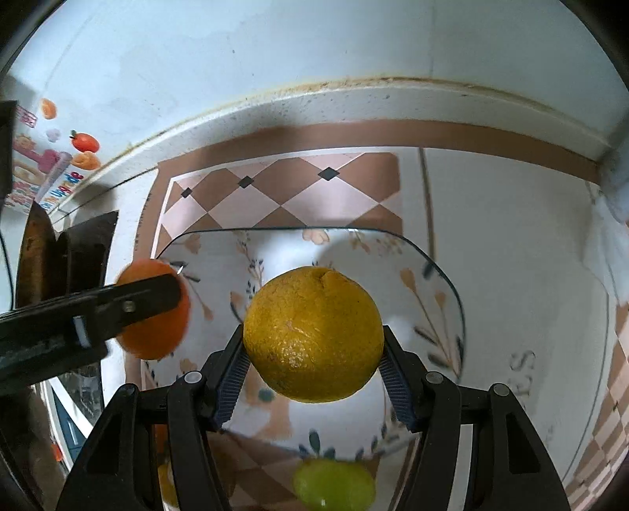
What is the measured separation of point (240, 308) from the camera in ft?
0.620

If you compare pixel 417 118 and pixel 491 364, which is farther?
pixel 417 118

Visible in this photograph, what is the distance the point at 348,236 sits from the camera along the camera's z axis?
0.158m

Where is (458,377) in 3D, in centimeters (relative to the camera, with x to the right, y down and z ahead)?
(8.9, 6.8, 11.8)

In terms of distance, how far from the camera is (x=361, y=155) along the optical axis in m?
0.196

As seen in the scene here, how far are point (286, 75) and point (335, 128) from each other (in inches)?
2.83

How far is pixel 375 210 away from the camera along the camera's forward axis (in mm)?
183

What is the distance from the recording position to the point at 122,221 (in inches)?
11.19

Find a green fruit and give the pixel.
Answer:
(334, 488)

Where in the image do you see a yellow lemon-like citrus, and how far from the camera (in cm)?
[312,334], 7.9 cm

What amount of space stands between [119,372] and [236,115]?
13.97 inches

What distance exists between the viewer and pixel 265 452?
165 mm

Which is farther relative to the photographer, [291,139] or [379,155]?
[291,139]

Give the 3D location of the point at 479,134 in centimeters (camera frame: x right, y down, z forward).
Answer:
(16.3, -12.9, 16.8)

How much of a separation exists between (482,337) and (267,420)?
172 mm

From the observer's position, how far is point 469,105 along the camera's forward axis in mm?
149

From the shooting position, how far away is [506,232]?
150mm

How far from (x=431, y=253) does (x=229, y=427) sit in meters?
0.204

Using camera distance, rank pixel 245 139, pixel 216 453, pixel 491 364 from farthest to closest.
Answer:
1. pixel 245 139
2. pixel 216 453
3. pixel 491 364
